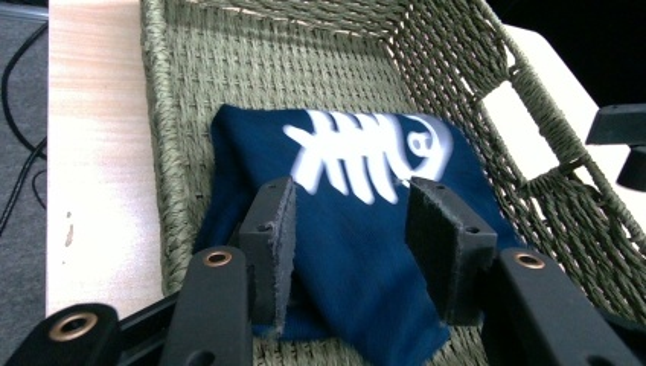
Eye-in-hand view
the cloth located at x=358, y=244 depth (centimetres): 18.9
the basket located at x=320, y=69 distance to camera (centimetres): 32.9
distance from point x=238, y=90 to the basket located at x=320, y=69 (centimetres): 9.5
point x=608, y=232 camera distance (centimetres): 21.3
